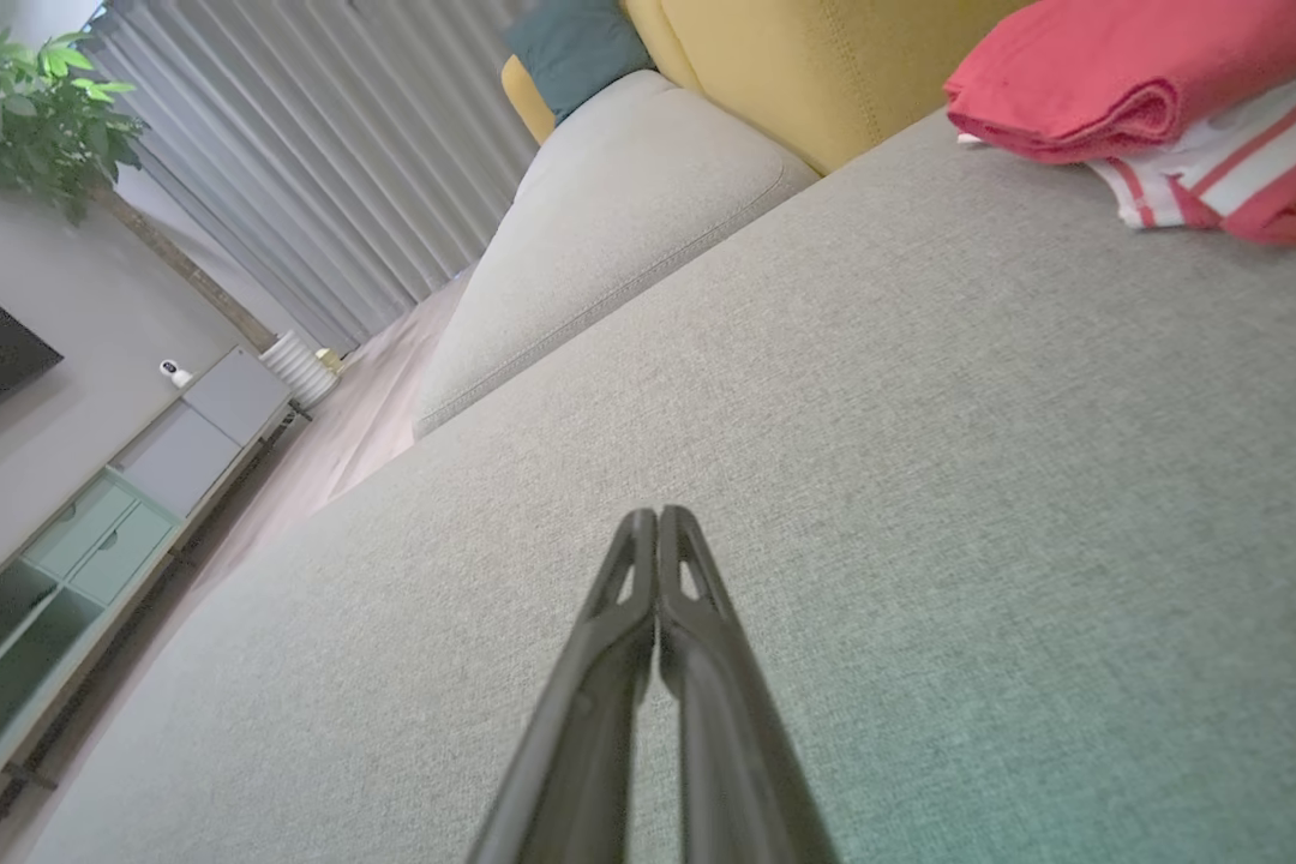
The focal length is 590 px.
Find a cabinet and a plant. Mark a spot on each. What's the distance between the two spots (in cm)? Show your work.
Cabinet: pixel (99, 516), depth ≈ 198.0 cm
Plant: pixel (39, 109), depth ≈ 235.3 cm
Difference across the image ≈ 184.9 cm
Depth difference = 235.3 − 198.0 = 37.3 cm
Distance = √(difference across the image² + depth difference²) = √(184.9² + 37.3²) = 188.6 cm
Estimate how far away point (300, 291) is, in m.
3.769
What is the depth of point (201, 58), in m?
2.986
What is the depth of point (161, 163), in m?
3.267
